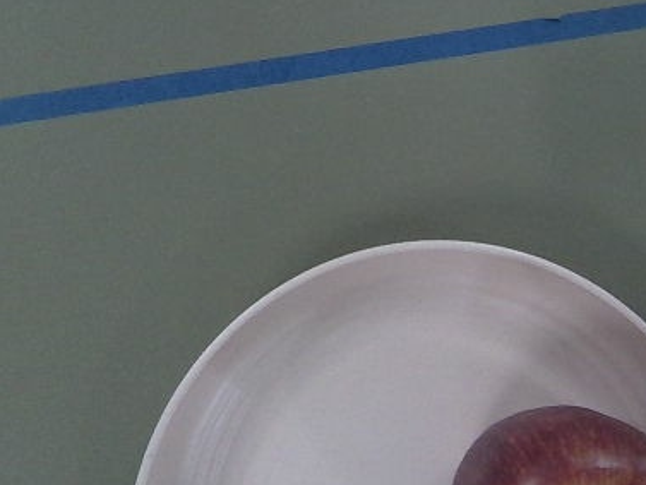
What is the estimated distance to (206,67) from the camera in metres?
0.30

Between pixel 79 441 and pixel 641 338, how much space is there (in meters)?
0.20

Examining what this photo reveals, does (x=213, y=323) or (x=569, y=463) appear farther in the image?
(x=213, y=323)

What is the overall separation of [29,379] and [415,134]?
0.17 meters

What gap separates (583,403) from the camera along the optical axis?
0.28 meters

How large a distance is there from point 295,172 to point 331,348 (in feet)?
0.22

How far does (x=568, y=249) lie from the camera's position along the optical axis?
0.29m

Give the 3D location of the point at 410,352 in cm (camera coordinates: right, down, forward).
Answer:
(3.2, 3.9, 28.8)

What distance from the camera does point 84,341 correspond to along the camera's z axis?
30.1 centimetres

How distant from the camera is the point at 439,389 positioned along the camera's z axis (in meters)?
0.29

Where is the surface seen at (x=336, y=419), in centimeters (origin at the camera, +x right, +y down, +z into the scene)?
(0.5, 6.3, 28.9)

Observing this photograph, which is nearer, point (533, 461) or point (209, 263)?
point (533, 461)

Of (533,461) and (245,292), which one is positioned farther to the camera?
(245,292)

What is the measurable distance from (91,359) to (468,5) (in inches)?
7.56

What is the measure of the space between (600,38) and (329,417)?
17.5 cm

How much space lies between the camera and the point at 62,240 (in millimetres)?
304

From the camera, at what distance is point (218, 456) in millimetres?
286

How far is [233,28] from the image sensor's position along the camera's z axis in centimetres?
30.3

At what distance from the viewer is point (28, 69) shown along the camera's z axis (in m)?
0.31

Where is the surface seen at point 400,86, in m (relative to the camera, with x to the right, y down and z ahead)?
(0.029, -0.059, 0.298)
